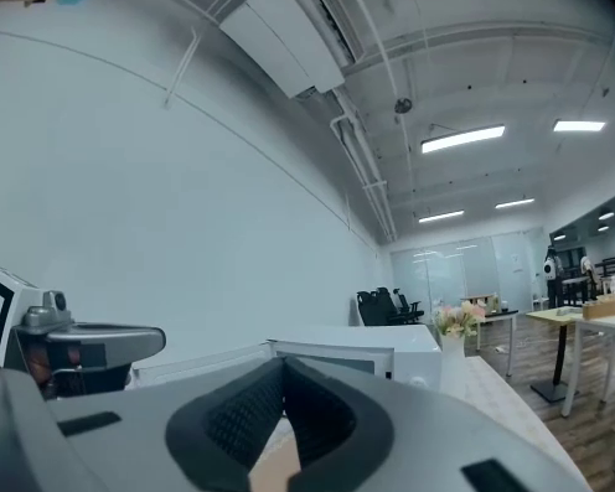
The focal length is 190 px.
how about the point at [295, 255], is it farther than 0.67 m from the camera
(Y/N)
Y.
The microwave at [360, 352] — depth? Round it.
0.4 m.
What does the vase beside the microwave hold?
Flowers
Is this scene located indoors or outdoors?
Indoors
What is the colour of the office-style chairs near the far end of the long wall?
The chairs are black.
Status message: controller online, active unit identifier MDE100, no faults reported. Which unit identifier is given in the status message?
The identifier is MDE100.
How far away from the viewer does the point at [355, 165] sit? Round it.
2.4 m.
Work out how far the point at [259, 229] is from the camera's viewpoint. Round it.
1.1 m.
